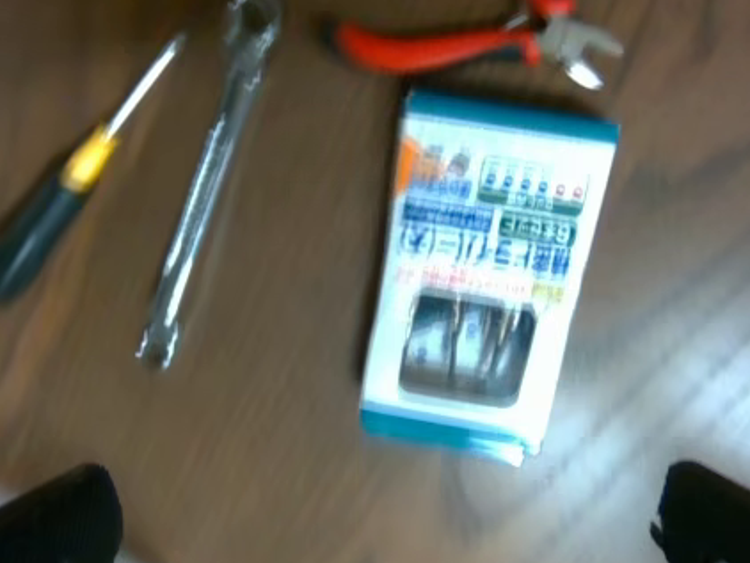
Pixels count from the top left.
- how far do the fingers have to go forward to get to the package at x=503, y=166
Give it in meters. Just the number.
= 0.136
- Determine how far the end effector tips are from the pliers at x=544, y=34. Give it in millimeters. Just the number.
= 183
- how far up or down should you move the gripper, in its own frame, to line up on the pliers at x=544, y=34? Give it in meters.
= up: 0.072
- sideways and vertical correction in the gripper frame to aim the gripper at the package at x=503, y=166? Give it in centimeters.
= right: 4.4, then up: 2.9
